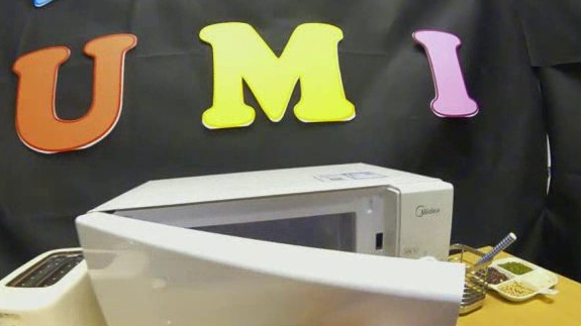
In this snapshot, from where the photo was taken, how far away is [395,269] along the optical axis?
12.6cm

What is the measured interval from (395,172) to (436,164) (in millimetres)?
398

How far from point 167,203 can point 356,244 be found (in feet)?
0.672

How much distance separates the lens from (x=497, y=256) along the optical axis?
58.4 centimetres

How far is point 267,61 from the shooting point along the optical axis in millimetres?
698

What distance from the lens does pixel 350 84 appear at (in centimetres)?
74.6

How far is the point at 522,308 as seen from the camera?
1.215 ft

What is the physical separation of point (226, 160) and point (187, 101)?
16.9 centimetres

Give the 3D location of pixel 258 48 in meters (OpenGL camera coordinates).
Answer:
(-0.073, 0.297, -0.693)

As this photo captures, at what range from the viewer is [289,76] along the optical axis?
27.96 inches

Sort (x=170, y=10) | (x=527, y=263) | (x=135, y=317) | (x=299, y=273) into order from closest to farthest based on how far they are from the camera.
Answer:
(x=299, y=273), (x=135, y=317), (x=527, y=263), (x=170, y=10)

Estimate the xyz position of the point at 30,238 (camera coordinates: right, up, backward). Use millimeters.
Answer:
(-571, -160, -520)

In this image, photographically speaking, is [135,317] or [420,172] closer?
[135,317]

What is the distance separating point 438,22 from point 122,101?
0.845 metres

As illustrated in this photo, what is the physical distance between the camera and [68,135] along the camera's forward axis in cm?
56.4

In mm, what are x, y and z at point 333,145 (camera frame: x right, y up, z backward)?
(98, 45, -728)

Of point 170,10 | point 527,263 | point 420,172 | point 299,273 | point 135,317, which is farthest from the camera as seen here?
point 420,172

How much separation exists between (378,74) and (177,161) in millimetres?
527

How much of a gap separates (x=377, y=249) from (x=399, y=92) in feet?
1.814

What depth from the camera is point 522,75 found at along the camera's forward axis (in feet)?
2.613

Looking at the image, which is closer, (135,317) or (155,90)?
(135,317)

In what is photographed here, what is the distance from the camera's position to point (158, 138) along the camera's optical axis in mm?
628

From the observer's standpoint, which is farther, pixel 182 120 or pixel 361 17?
pixel 361 17
